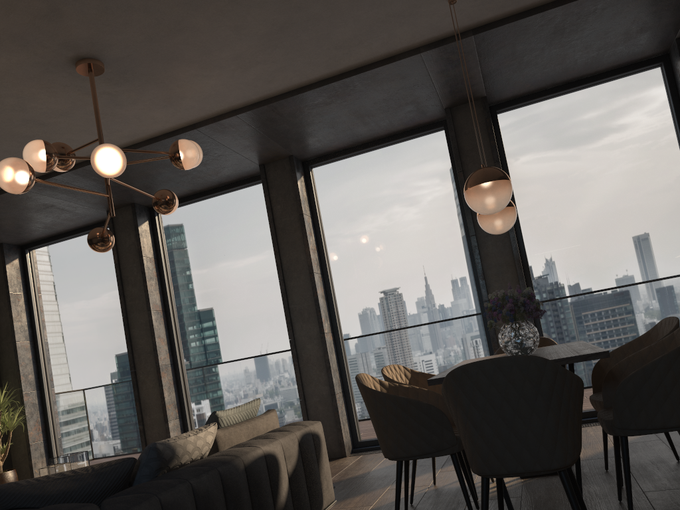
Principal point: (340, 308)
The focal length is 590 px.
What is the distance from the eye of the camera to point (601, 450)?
4.00 metres

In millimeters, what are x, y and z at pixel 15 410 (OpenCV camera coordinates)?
(-3629, 1133, 6560)

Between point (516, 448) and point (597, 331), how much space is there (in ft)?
11.4

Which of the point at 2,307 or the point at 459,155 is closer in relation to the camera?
the point at 459,155

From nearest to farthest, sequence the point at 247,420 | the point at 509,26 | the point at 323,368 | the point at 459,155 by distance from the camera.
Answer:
the point at 247,420
the point at 509,26
the point at 459,155
the point at 323,368

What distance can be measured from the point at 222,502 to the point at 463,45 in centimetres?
356

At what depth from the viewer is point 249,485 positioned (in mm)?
2671

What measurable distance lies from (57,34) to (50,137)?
1.45 metres

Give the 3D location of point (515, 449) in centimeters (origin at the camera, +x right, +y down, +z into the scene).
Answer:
(65, 52, 216)

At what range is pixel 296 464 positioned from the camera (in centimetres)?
314

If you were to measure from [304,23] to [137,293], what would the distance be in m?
3.73

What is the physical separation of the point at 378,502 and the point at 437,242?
279cm

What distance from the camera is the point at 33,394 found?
23.0ft

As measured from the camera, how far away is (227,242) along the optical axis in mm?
6386

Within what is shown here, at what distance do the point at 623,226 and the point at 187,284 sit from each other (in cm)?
443

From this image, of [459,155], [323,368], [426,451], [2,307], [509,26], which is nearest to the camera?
[426,451]

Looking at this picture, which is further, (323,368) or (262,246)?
(262,246)

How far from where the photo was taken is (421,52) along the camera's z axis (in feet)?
14.0

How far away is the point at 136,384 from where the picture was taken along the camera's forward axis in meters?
6.37

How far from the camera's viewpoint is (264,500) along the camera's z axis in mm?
2732

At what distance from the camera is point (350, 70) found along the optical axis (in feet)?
14.5

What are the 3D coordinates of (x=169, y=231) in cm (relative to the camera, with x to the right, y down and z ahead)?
(-192, -87, 662)

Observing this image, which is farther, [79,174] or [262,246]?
[262,246]
